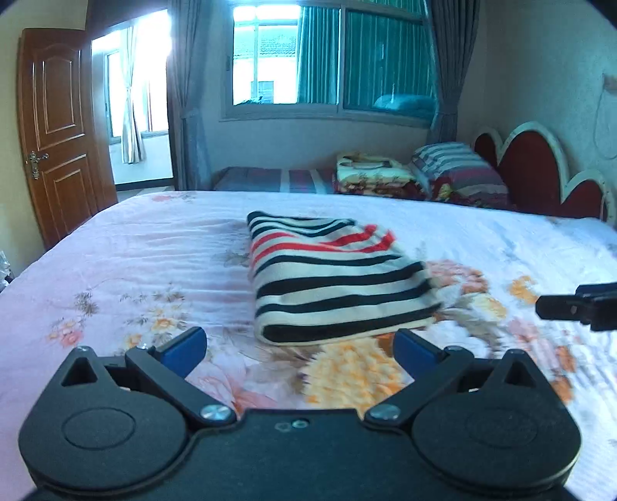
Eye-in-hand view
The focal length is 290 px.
Measured from the camera, the spot at pixel (314, 45) is 166 centimetres away.
The distance from the camera to the spot at pixel (368, 191) is 145 centimetres.
The distance between the lens and the spot at pixel (296, 161) is 194 centimetres.
From where the picture was taken, the spot at pixel (335, 352) is about 30 centimetres away.
The camera sees the spot at pixel (237, 228) at a depth of 54 centimetres.
In this image, the depth of the spot at pixel (134, 316) is roughly 33 centimetres.
In camera coordinates, the spot at pixel (152, 404) has a depth of 6 centimetres.
